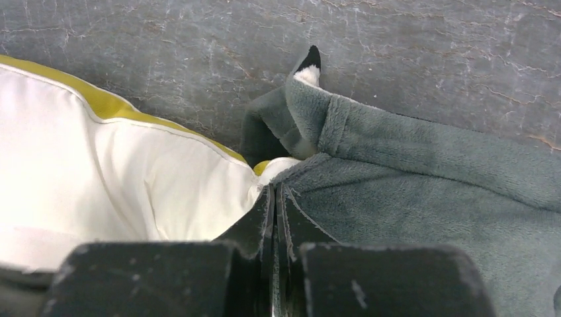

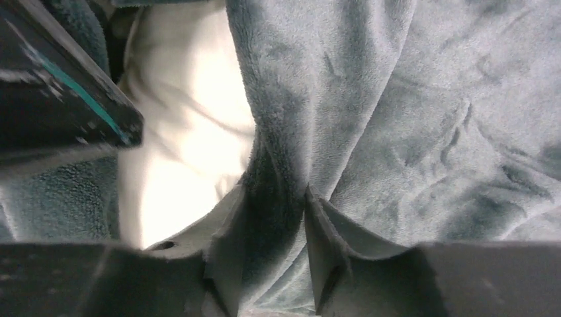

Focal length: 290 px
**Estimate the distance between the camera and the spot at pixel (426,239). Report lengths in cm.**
20.7

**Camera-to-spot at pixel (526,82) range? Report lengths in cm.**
22.0

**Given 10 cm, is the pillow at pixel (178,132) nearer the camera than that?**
no

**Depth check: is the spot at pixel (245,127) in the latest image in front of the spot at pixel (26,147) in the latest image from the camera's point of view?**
no

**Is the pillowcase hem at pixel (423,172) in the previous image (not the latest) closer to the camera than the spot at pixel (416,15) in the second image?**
no

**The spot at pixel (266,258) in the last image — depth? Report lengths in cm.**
13.9

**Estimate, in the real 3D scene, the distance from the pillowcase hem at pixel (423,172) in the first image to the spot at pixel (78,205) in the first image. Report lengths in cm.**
25.7

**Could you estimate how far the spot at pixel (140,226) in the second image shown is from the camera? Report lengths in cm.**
15.8

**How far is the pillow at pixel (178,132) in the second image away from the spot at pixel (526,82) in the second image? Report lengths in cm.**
25.9

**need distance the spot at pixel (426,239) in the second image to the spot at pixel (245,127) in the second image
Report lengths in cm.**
15.3

